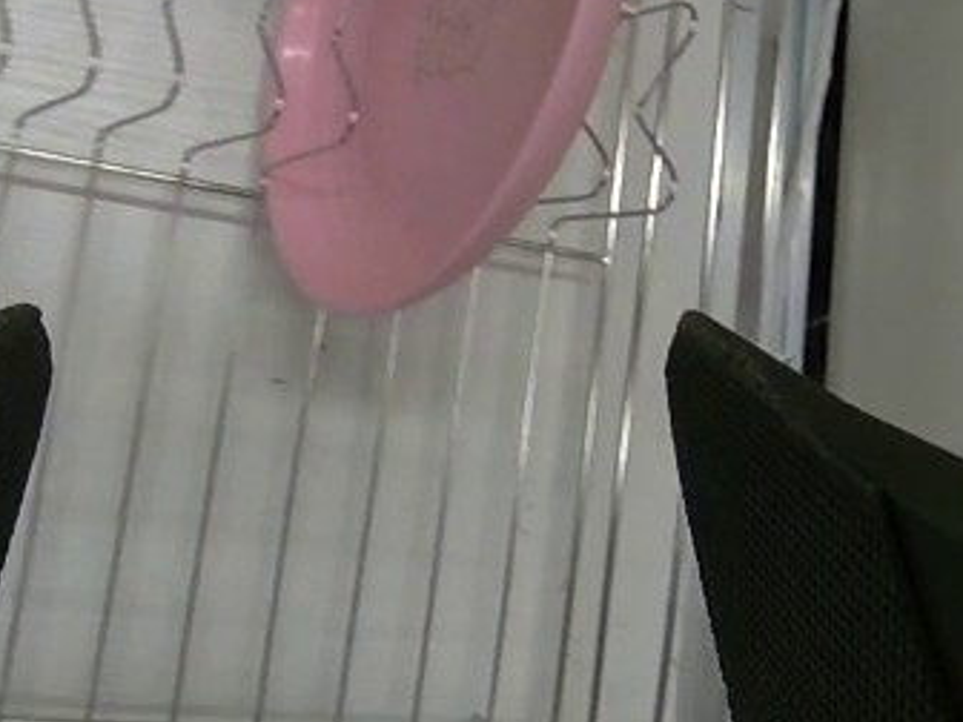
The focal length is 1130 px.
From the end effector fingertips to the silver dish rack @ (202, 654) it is 32 cm.
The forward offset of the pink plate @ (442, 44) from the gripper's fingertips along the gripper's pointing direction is 19 cm.
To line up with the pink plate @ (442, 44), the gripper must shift right.
